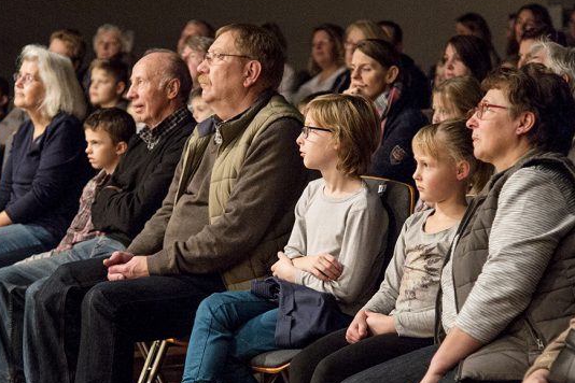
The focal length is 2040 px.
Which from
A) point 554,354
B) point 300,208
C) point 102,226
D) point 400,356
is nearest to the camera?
point 554,354

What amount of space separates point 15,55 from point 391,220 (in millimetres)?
10161

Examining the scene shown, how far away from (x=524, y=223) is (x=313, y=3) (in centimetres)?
1126

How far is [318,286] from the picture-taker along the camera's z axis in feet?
18.7

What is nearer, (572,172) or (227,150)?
(572,172)

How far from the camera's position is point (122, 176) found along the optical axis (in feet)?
24.6

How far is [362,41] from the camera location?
8.28 metres

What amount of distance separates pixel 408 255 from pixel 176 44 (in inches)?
420

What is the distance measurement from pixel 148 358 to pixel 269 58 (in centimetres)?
108

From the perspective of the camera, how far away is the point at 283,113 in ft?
20.9

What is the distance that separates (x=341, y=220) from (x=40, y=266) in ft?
6.90

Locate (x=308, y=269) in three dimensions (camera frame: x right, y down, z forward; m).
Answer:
(0.06, 0.22, 5.73)

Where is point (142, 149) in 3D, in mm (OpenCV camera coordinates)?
(-535, -157, 7515)

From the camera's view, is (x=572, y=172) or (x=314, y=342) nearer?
(x=572, y=172)

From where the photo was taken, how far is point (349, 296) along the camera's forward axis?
5.68m

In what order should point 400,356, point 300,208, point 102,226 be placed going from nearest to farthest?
point 400,356 < point 300,208 < point 102,226

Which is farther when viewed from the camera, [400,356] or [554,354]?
[400,356]

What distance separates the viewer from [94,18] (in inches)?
625

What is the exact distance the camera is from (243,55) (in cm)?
662

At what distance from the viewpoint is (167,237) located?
676 cm

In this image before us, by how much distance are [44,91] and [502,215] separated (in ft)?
14.7

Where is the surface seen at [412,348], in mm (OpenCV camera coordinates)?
(314, 392, 5089)

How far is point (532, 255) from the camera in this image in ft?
14.4
